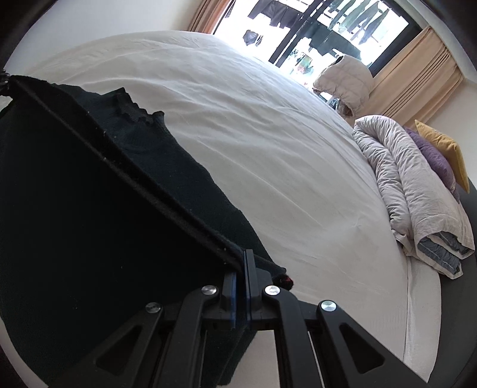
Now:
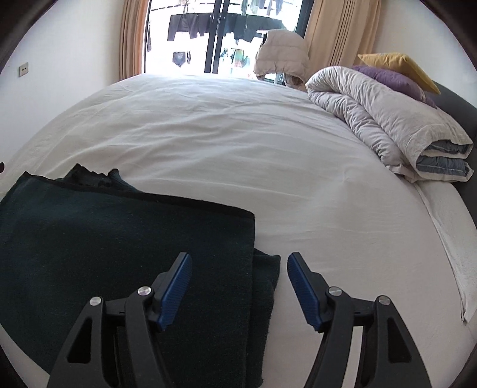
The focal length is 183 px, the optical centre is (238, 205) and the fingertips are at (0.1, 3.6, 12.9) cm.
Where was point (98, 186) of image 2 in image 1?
[137, 121]
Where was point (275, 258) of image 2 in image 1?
[281, 269]
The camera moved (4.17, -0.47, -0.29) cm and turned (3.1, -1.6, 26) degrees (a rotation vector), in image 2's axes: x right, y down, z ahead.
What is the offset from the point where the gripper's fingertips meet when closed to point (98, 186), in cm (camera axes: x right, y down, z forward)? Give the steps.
Same point in image 1: (137, 121)
Lens distortion: too large to triangulate
Estimated depth ≈ 19.9 cm
Right of the camera ≈ -19.7 cm
Down from the camera ≈ -2.6 cm
From the fingertips = (right, down, depth) - fingertips = (-19.7, -2.6, 19.9) - (0.1, 3.6, 12.9) = (-19.8, -6.2, 7.0) cm
Between the fingers? no
